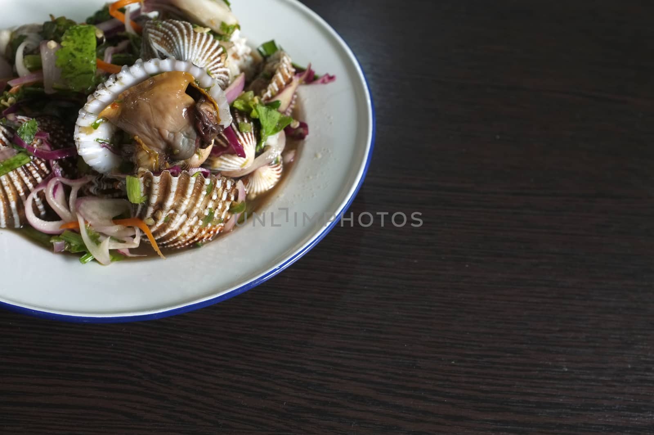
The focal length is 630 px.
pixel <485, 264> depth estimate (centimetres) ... 25
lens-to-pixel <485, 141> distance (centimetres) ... 29
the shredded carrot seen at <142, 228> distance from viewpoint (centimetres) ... 21
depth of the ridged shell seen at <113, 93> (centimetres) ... 20
